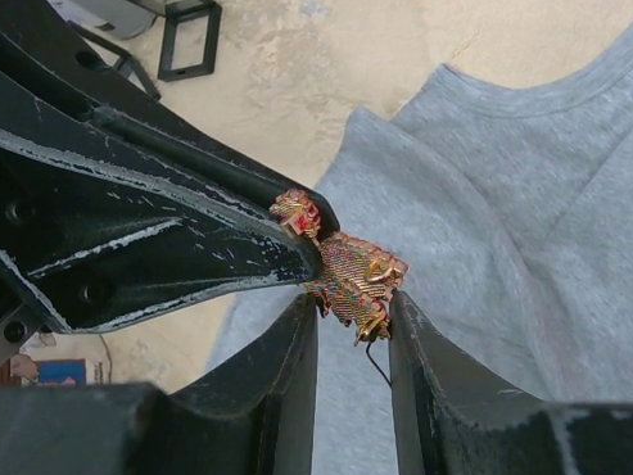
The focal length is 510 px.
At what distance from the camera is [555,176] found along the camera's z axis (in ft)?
0.99

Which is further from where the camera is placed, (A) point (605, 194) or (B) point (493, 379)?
(A) point (605, 194)

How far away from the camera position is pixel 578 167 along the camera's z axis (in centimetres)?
29.5

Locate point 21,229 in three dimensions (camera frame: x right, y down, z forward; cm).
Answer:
(-7.8, -0.2, 14.1)

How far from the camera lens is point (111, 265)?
15.1 centimetres

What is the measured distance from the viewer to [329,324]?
0.38 meters

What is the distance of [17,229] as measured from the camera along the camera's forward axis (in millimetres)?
140

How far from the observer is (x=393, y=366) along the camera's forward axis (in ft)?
0.43

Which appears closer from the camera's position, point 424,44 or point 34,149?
point 34,149

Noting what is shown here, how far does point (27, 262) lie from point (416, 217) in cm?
25.6

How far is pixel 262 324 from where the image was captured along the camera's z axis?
41.0 centimetres

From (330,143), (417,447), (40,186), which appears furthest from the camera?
(330,143)

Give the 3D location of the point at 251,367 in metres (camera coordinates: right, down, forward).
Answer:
(-0.011, 0.023, 0.089)

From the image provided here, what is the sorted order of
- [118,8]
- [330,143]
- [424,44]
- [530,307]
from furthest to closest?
[118,8]
[330,143]
[424,44]
[530,307]

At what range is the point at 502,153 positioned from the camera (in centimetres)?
32.3

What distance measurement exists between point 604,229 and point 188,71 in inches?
15.72

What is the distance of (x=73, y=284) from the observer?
150mm

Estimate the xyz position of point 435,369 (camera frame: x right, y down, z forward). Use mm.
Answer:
(21, 23, 86)

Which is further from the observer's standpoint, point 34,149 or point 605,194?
point 605,194

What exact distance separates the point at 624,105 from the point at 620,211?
7.8 centimetres

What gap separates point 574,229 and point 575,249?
0.01 metres

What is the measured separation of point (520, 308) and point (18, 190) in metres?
0.23

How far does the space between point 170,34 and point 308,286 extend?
47.2cm
